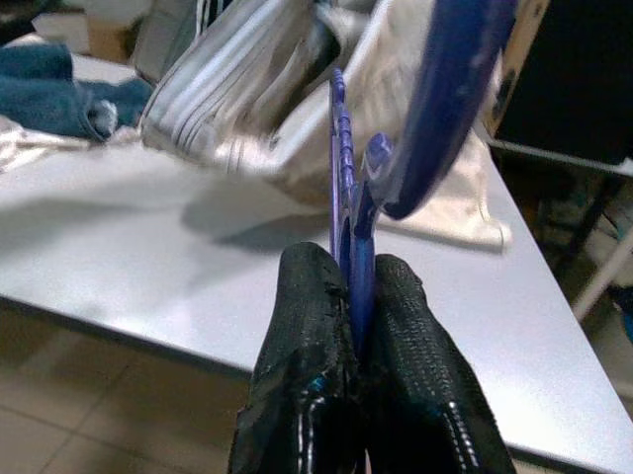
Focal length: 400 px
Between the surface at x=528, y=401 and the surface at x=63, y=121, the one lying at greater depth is the surface at x=63, y=121.
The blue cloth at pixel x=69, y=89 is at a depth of five hundred forty millimetres.
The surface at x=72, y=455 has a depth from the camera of eight hundred thirty-nine millimetres.
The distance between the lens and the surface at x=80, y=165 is four hundred seventy-seven millimetres.
